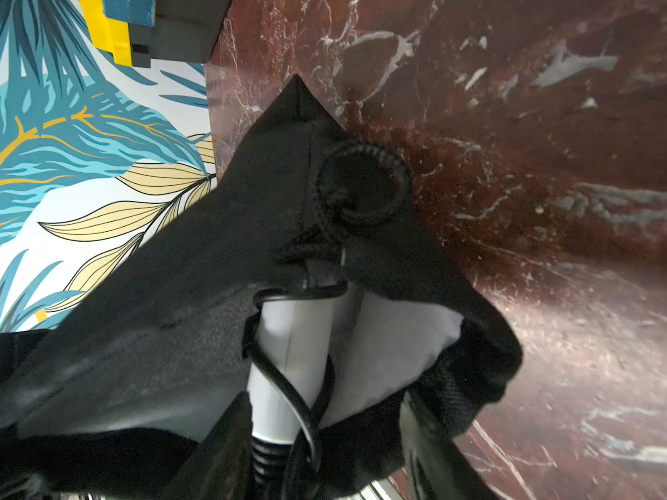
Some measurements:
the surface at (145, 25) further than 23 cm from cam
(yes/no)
yes

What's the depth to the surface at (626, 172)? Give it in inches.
Looks like 4.3 in.

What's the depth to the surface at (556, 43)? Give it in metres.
0.118 m from the camera.

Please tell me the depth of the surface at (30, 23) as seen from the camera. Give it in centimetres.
Close to 47.4 cm.

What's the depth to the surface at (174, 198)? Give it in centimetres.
Approximately 65.8 cm.

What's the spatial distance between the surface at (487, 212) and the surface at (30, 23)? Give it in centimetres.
Around 78.6 cm.

